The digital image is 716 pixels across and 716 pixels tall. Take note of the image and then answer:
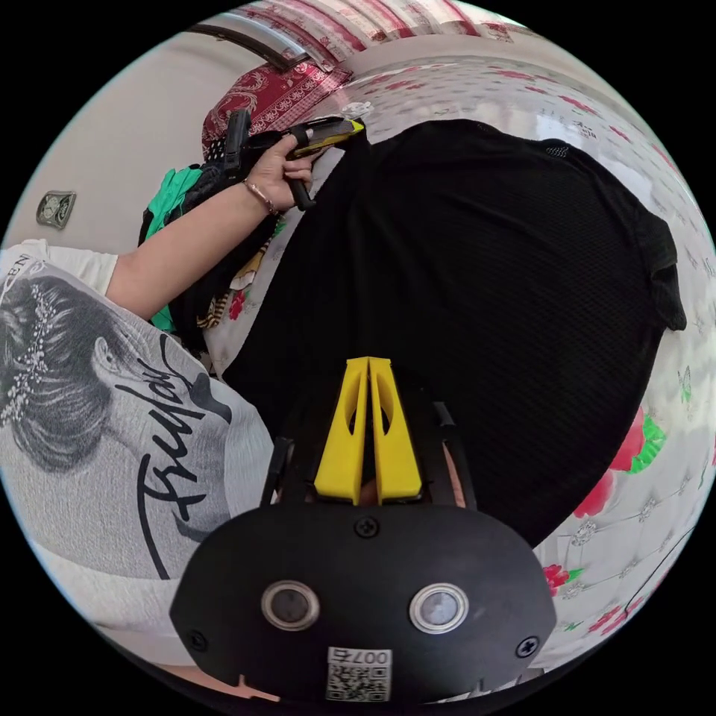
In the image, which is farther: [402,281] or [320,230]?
[320,230]

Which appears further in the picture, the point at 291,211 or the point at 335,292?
the point at 291,211

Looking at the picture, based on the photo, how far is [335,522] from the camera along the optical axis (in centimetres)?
4.6

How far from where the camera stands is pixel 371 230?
1.119 ft

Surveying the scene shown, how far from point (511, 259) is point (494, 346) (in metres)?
0.132

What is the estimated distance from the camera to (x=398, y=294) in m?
0.297

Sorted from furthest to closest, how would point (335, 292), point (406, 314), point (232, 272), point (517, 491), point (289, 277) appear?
point (232, 272) → point (289, 277) → point (335, 292) → point (406, 314) → point (517, 491)

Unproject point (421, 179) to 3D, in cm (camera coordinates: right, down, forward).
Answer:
(12.3, -35.7, 30.0)

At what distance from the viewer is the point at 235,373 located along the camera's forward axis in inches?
19.21

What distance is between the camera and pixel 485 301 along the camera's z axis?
0.768 ft

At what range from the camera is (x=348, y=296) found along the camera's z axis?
34.4cm

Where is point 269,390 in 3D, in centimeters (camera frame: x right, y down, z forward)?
(-18.5, 5.5, 41.1)

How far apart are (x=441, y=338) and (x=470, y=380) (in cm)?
6.6

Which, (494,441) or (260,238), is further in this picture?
(260,238)

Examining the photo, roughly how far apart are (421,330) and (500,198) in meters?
0.280

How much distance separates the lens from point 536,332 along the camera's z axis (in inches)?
7.82

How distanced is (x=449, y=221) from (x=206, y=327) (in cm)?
80.5

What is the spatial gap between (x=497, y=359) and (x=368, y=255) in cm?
26.3

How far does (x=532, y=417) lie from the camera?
0.613 feet

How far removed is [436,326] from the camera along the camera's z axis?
26.3 cm

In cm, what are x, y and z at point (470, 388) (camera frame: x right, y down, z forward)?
(13.6, 3.0, 23.0)

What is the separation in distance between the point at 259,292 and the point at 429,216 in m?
0.442

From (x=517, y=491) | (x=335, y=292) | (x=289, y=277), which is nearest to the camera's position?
(x=517, y=491)
